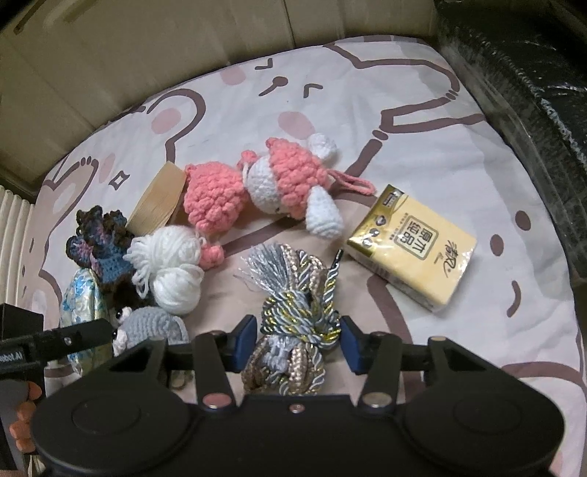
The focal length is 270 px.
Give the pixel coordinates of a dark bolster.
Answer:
(521,84)

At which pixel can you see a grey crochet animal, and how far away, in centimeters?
(154, 323), 15.6 centimeters

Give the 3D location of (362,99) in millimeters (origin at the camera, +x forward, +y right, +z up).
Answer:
(241, 64, 158)

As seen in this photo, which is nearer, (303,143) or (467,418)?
(467,418)

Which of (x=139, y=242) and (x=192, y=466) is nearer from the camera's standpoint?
(x=192, y=466)

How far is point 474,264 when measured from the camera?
17.2 centimetres

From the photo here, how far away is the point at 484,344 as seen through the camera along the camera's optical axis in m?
0.15

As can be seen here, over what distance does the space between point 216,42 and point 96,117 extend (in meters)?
0.23

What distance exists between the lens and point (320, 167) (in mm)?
178

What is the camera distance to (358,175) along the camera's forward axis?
0.21m

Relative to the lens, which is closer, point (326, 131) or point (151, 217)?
point (151, 217)

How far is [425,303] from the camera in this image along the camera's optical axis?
15.9 centimetres

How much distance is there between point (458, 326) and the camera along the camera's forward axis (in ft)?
0.52

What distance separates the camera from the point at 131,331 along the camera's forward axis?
0.482 ft

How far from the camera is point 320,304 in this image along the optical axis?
5.43 inches

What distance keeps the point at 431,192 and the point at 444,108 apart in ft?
0.38

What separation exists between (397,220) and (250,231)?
0.11 meters

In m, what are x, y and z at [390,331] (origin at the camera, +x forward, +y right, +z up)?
(0.167, 0.060, -0.049)

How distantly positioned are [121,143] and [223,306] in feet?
0.93
